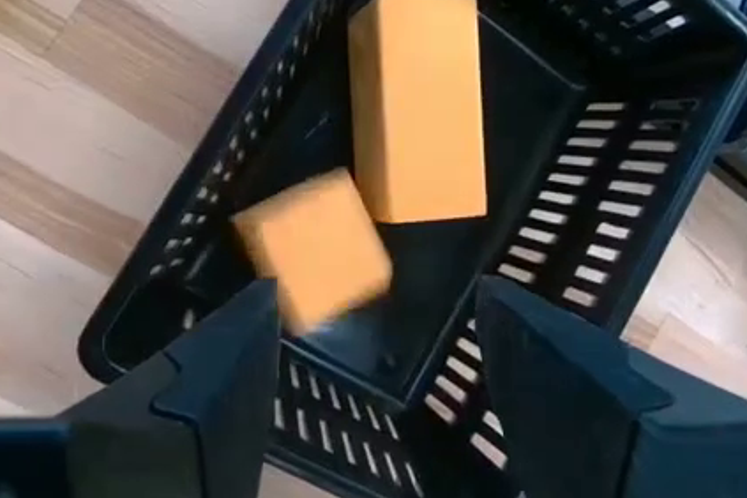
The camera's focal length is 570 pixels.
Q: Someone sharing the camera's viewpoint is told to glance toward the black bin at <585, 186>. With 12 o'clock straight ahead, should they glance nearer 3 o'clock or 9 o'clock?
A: 3 o'clock.
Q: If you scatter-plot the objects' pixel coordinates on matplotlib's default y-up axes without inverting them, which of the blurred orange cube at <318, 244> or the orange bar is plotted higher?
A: The blurred orange cube.
